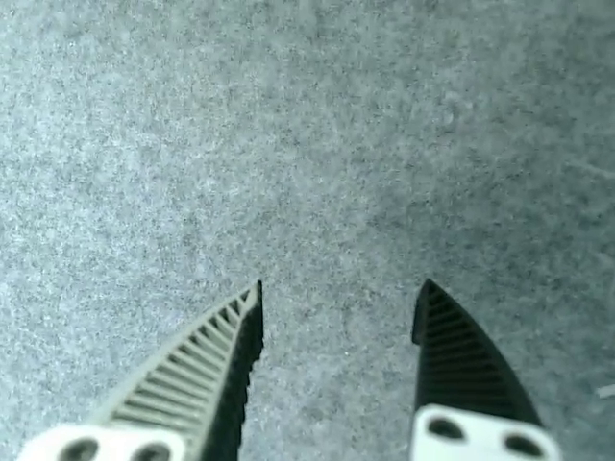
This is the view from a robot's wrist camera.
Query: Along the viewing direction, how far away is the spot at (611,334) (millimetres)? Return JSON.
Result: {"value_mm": 182}
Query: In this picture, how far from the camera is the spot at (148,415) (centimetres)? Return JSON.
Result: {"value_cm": 8.2}
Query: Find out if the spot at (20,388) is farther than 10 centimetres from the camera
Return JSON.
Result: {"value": true}
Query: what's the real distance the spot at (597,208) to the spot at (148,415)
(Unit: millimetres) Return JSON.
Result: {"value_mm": 190}
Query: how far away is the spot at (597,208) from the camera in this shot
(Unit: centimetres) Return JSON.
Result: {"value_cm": 18.5}
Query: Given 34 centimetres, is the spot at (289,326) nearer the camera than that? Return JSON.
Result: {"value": true}
